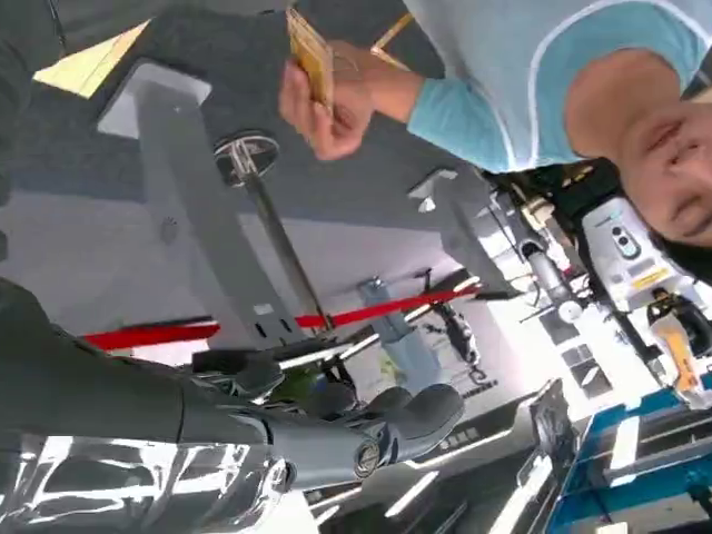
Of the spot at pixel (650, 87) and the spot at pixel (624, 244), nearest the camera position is the spot at pixel (650, 87).
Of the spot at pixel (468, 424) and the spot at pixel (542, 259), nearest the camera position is the spot at pixel (542, 259).
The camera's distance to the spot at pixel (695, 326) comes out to 1.7 m.
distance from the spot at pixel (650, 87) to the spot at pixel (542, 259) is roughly 1.3 m
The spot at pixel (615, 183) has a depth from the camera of 1.7 m.
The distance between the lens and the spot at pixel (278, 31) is 1.6 m.
